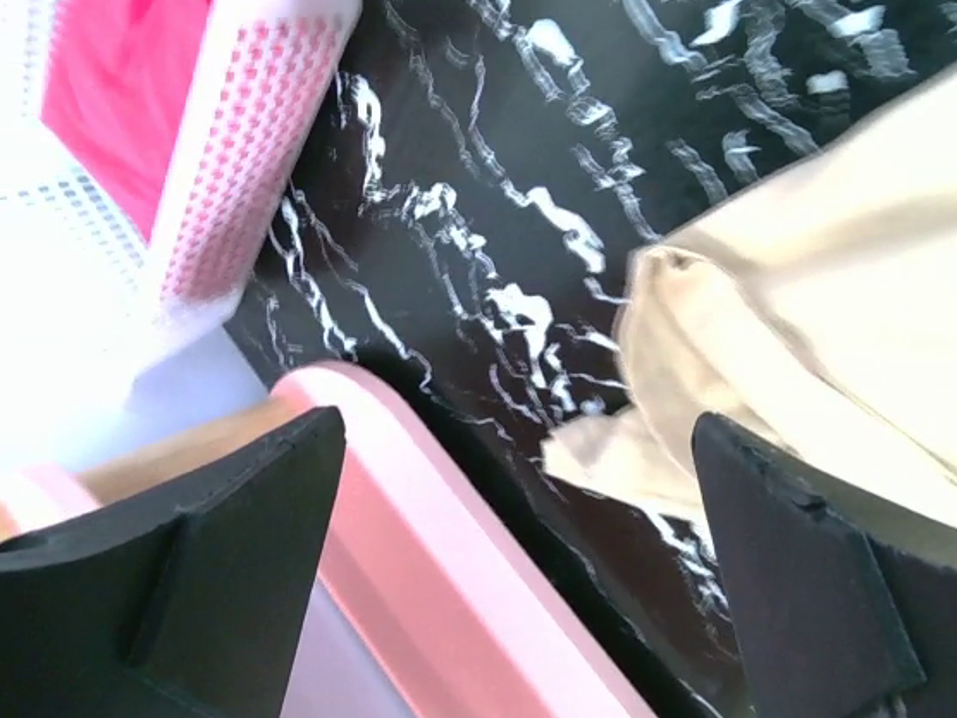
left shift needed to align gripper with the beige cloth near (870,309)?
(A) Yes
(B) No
(B) No
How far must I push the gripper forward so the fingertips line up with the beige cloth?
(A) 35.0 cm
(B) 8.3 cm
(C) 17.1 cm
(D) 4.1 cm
(B) 8.3 cm
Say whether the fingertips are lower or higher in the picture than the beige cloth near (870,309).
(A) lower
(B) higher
(A) lower
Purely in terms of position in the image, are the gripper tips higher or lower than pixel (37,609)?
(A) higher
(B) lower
(A) higher
